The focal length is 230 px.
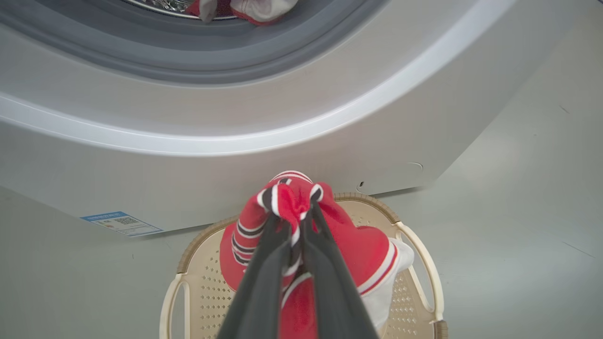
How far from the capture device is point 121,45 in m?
0.171

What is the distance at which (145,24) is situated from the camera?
16.5cm

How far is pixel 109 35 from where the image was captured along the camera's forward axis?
164 millimetres

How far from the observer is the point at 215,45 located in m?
0.185

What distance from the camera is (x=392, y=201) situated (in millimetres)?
453

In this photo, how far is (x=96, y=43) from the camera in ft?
0.541

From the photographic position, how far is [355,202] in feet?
0.945

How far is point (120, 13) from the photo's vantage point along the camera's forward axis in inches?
6.13

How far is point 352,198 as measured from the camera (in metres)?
0.288
